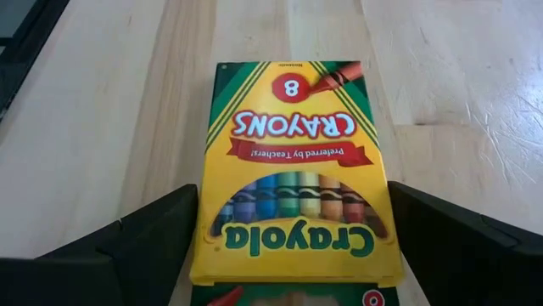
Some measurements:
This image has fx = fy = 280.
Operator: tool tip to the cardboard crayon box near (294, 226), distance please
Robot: ~18 millimetres
